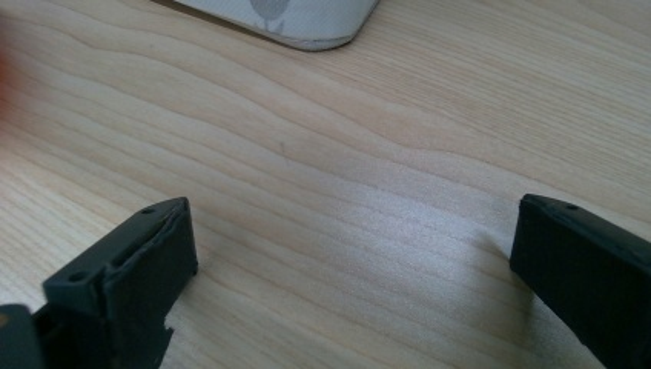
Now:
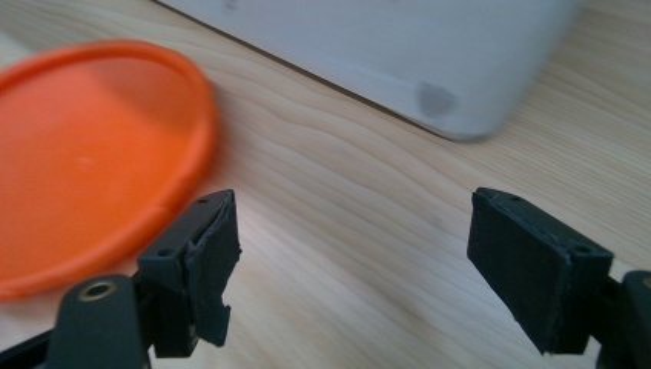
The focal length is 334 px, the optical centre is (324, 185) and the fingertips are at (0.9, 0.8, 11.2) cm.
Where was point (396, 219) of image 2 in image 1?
[231, 151]
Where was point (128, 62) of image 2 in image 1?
out of view
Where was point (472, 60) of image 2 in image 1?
out of view
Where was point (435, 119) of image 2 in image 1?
[276, 21]
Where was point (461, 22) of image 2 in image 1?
out of view
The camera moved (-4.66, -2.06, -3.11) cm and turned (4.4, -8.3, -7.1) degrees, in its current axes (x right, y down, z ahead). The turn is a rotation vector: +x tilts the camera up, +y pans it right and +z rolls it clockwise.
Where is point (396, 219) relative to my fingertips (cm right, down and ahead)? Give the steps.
Match in image 1: (231, 151)
Lens distortion: small
Corrected for the turn = (231, 151) rotated by (-4.4, 8.3, 7.1) degrees = (285, 169)
Disparity in x = 285 - 396 = -111 px
Pixels from centre = 285 - 324 = -39 px
Depth = (focal length · move right - pixels from centre · move ahead) / disparity = (334 · (-4.66) - (-39) · (-3.11)) / (-111) = (-1556.44 - 121.29) / (-111) = -1677.73 / (-111) = 15.1 cm
Right of the camera = (x - centre x) · depth / focal length = (396 - 324) · 15.1 / 334 = 3.3 cm
Down from the camera = (y - centre y) · depth / focal length = (219 - 185) · 15.1 / 334 = 1.5 cm
Offset = (right, down, depth) - fingertips = (3.3, 1.5, 15.1) - (0.9, 0.8, 11.2) = (2.4, 0.7, 3.9) cm
Between the fingers? no
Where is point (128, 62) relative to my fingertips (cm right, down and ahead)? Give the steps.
Match in image 1: out of view, so can't triangulate
Depth by eye ≈ 19.9 cm
Right of the camera = (x - centre x) · depth / focal length = (128 - 324) · 19.9 / 334 = -11.7 cm
Down from the camera = (y - centre y) · depth / focal length = (62 - 185) · 19.9 / 334 = -7.3 cm
Offset = (right, down, depth) - fingertips = (-11.7, -7.3, 19.9) - (0.9, 0.8, 11.2) = (-12.6, -8.1, 8.7) cm
Between the fingers? no
